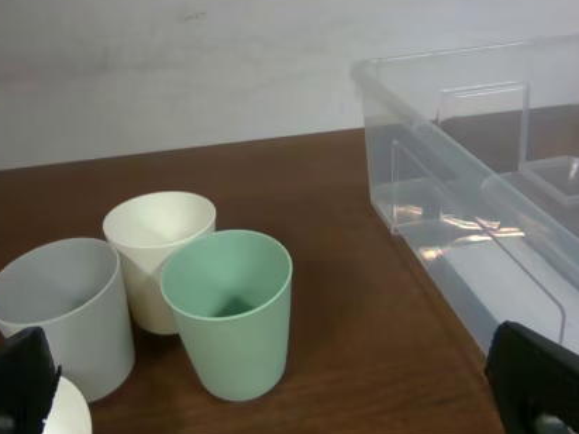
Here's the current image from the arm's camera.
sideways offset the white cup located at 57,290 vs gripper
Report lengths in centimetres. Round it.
left by 15cm
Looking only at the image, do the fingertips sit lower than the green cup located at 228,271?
yes
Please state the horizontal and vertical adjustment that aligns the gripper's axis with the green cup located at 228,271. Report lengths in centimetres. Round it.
left by 3cm, then down by 11cm
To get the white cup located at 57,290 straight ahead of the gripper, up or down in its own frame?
down
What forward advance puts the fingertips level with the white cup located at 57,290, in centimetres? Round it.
roughly 17cm
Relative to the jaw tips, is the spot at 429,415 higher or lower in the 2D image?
lower
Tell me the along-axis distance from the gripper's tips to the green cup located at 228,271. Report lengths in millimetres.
roughly 179mm
